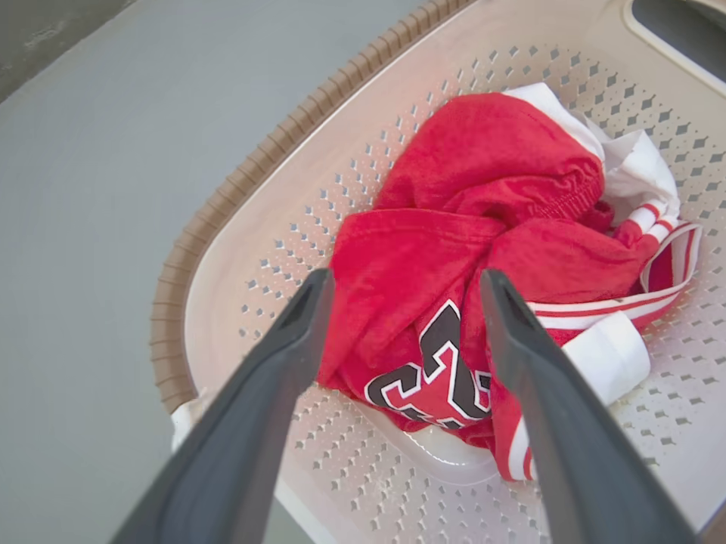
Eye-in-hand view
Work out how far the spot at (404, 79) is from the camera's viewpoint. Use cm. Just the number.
18.5
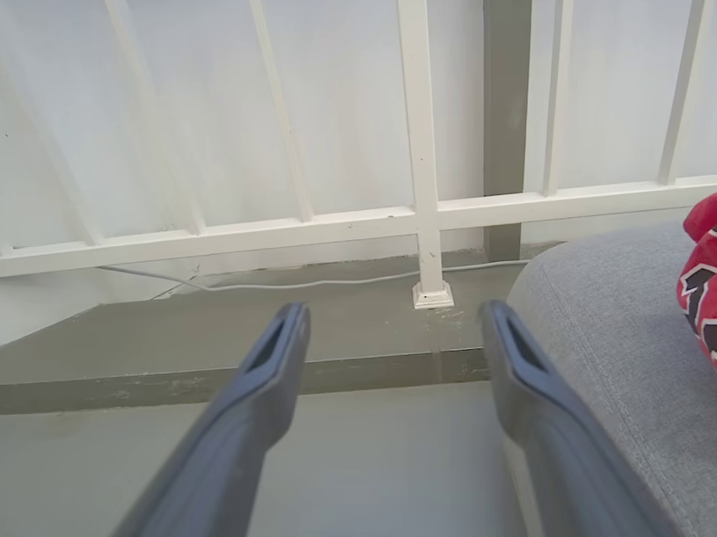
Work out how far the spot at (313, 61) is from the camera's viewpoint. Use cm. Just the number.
84.7
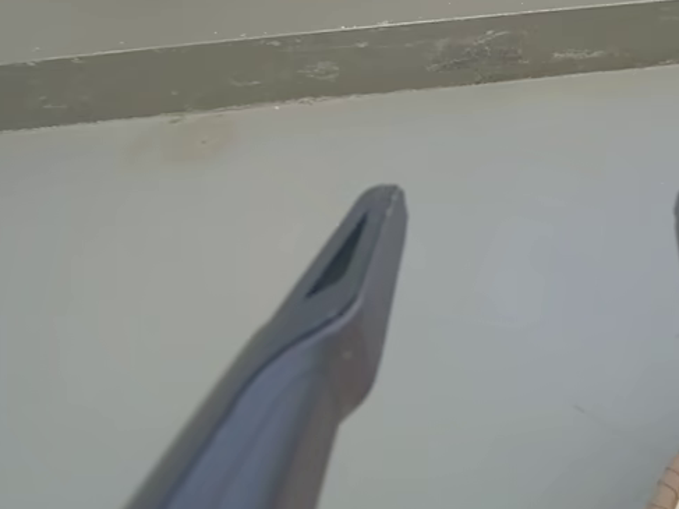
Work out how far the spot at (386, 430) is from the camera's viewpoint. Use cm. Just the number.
46.1
